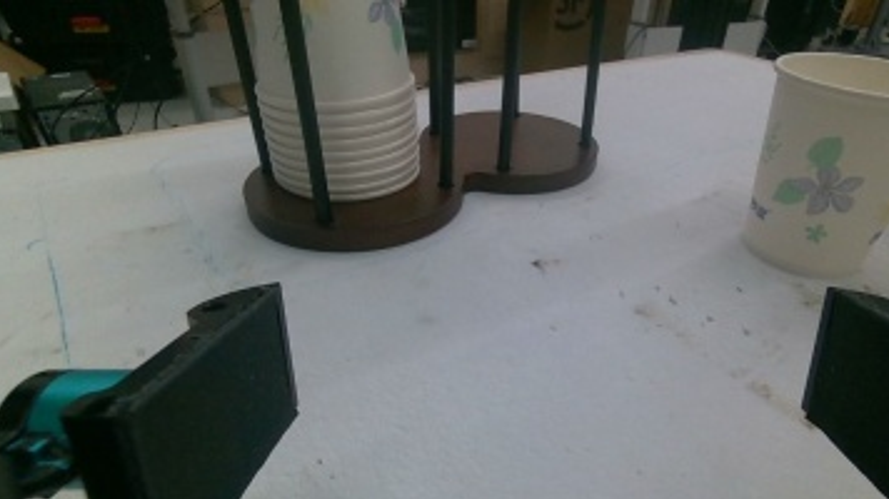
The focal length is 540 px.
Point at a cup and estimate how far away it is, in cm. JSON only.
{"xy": [867, 111], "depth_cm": 19.5}
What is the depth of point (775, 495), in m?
0.148
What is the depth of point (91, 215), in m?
0.252
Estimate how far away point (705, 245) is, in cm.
25.8
